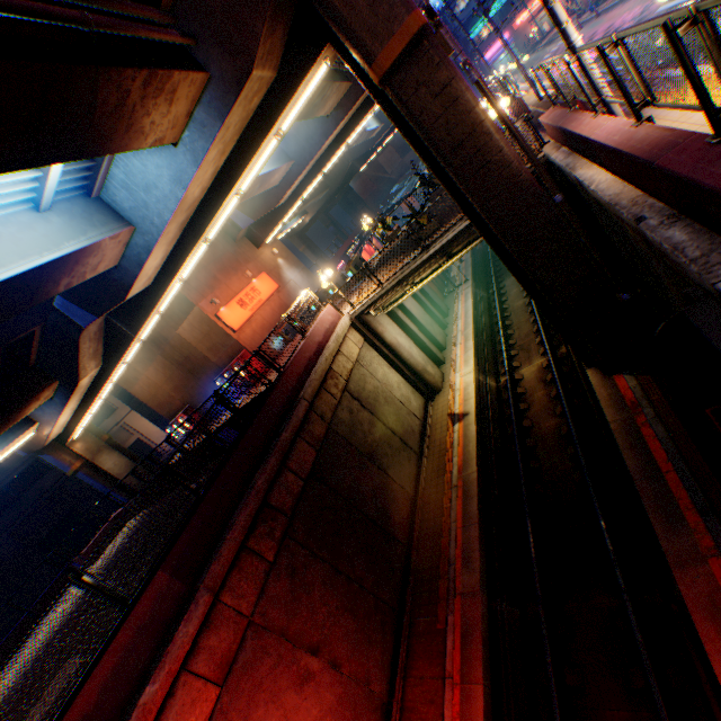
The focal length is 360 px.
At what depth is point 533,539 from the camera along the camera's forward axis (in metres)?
10.9

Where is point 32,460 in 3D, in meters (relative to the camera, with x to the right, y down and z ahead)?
(-29.11, 8.84, 31.95)

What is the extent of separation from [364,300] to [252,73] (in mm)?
9222

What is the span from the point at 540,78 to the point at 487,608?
36092 millimetres

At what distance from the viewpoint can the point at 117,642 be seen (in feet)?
21.6

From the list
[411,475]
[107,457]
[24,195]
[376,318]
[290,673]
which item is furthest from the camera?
[107,457]

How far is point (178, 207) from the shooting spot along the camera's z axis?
1106 cm

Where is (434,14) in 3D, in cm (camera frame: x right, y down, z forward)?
(181, -848, 882)

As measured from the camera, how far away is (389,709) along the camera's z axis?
366 inches

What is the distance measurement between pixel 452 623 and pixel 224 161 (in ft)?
49.3

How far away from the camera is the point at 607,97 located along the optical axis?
6898 millimetres

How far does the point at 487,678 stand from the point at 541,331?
45.1ft

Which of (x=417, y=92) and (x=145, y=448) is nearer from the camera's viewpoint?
(x=417, y=92)

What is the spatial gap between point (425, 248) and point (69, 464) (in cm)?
2756

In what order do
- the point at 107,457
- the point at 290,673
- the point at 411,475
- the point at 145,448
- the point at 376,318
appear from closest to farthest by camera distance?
1. the point at 290,673
2. the point at 411,475
3. the point at 376,318
4. the point at 107,457
5. the point at 145,448

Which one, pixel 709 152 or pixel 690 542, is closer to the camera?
pixel 709 152

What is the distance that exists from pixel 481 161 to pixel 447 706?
1324 centimetres

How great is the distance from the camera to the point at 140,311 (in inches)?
627

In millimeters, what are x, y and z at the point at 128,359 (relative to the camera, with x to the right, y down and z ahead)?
(-12121, -29, 18875)

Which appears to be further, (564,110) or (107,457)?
(107,457)

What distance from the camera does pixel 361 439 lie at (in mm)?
13617

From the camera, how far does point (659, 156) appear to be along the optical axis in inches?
174

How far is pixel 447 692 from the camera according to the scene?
8727 millimetres
